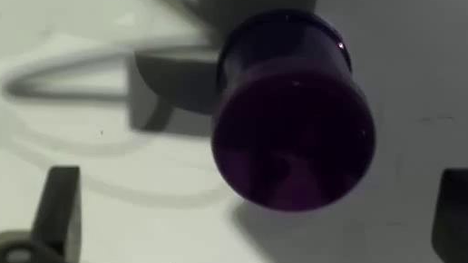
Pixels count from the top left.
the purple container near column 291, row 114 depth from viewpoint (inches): 7
